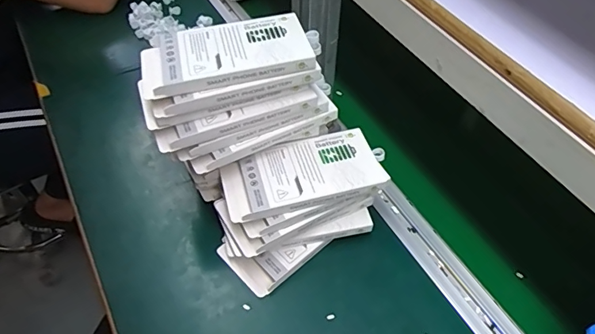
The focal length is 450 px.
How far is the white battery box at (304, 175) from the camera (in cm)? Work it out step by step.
Opposite edges: (224, 193), (375, 156)
True size ≈ 15.6 cm
Apparent size = √((375 − 224)² + (193 − 156)²) = 155 px
Distance = focal length × true size / apparent size = 450 × 15.6 / 155 = 45.3 cm
